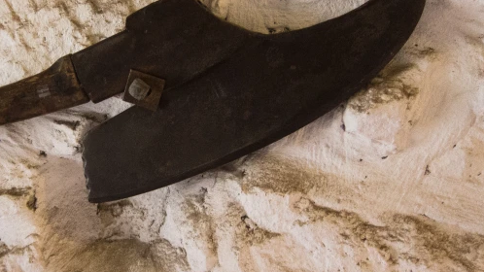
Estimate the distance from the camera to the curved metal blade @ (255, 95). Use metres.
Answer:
0.651 metres
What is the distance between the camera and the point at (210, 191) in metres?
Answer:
0.725 metres
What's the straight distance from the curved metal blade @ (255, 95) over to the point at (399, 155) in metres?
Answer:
0.157 metres
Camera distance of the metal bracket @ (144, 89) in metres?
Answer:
0.658 metres
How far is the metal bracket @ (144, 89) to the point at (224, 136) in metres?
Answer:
0.091 metres
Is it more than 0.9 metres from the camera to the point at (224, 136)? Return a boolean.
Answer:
false
